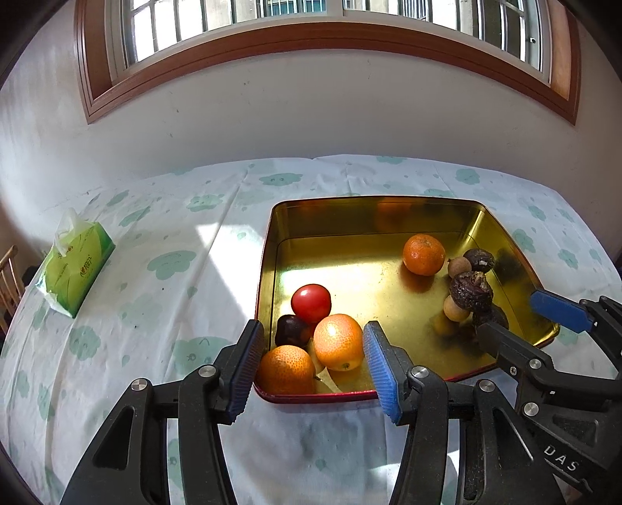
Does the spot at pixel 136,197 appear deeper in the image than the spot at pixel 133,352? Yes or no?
Yes
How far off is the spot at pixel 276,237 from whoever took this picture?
22.8 cm
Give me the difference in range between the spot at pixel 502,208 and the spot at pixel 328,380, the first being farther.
14.3 cm
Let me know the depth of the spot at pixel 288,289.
21.5 cm
